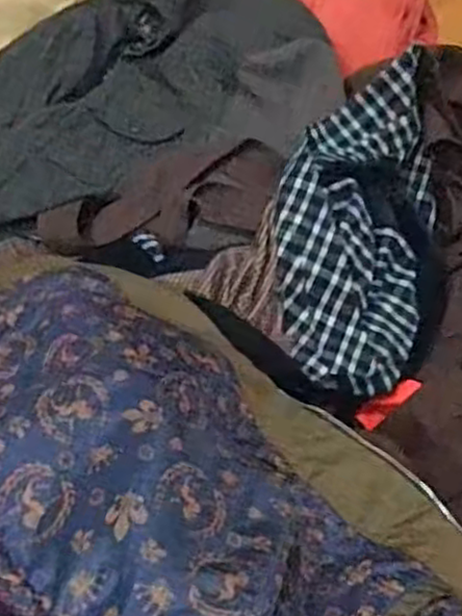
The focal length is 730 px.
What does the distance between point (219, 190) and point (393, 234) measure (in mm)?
184

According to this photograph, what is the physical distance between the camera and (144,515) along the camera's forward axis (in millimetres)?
360

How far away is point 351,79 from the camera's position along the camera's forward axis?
818mm

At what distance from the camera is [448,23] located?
1.121 m

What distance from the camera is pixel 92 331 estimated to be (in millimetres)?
479

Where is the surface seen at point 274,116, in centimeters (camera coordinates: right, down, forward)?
(4.9, -20.7, 81.4)

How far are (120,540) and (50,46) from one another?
0.776m

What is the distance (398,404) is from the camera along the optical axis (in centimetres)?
70.1

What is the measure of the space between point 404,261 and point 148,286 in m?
0.285

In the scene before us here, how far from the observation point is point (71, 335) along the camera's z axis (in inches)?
18.97

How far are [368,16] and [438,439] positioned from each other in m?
0.511

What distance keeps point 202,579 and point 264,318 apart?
0.322 meters

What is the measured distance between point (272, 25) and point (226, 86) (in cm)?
9.7

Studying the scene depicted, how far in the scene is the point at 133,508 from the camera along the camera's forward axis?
0.363 metres

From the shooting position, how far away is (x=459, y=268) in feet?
2.542

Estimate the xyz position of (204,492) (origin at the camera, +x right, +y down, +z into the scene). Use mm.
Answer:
(-14, 101, 388)

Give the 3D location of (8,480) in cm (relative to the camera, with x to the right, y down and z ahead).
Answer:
(-11.7, 9.2, 38.5)

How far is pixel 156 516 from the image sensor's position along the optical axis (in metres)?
0.361
